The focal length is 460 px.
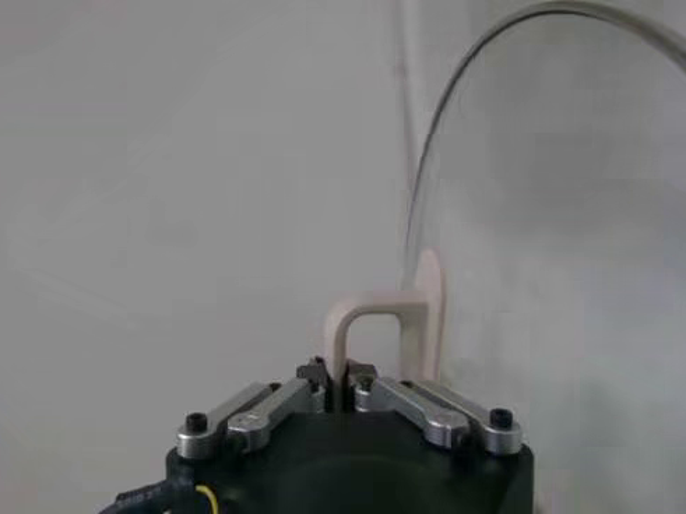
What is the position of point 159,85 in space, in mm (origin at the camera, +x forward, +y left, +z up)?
(483, 198, 185)

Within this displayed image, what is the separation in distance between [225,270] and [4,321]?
261 mm

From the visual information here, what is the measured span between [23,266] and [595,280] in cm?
55.1

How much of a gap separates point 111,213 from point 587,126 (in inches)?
18.17

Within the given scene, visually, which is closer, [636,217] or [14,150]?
[636,217]

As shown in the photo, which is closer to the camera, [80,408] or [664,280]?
[664,280]

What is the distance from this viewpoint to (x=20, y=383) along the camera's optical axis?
517mm

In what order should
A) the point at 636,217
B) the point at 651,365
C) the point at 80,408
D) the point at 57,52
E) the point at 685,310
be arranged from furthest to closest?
the point at 80,408 > the point at 57,52 > the point at 636,217 > the point at 651,365 > the point at 685,310

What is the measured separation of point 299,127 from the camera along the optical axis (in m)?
0.521

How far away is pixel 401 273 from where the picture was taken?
58.2 cm

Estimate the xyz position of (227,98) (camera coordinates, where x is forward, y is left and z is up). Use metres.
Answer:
(0.499, 0.129, 0.175)

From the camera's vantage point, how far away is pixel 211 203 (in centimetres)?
51.9

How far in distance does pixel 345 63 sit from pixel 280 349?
347 millimetres

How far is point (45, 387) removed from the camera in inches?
20.63

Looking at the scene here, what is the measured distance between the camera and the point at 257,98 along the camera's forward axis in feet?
1.657

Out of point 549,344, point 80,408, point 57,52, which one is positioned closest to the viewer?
point 549,344

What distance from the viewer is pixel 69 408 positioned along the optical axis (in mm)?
535

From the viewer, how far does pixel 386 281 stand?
22.89 inches

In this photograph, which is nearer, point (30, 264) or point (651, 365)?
point (651, 365)

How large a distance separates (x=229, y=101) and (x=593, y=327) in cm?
41.2

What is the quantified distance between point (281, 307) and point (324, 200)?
0.462 feet

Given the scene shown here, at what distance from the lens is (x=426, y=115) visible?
0.476 m

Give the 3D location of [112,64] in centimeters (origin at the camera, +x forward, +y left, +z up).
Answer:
(46.9, 24.5, 20.4)
